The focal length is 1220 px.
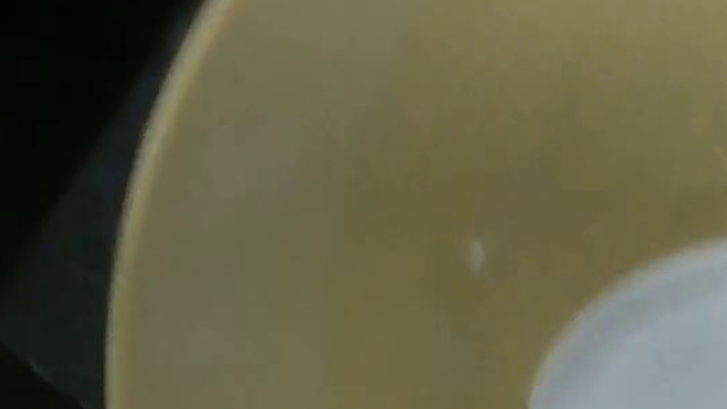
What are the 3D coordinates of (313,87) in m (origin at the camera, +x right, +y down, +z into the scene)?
(-0.009, -0.021, 0.230)

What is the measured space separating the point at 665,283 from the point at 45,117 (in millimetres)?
145

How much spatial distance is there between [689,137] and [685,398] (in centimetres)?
5.6

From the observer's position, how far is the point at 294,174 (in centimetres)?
23.6

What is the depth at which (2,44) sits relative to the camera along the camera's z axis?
0.286 m

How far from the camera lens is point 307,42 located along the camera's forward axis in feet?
0.736

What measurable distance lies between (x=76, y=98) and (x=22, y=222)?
0.105ft

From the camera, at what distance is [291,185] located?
0.775ft

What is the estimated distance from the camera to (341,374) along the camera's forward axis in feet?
0.830

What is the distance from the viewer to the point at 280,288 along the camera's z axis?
0.787ft

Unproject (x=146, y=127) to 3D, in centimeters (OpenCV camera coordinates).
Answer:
(-5.1, -1.8, 28.7)

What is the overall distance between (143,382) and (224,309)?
23 mm

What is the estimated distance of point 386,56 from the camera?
0.782ft

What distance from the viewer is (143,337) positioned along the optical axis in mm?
213

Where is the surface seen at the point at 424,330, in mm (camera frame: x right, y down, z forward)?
(13, 27, 266)

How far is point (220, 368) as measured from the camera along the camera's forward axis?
228 mm
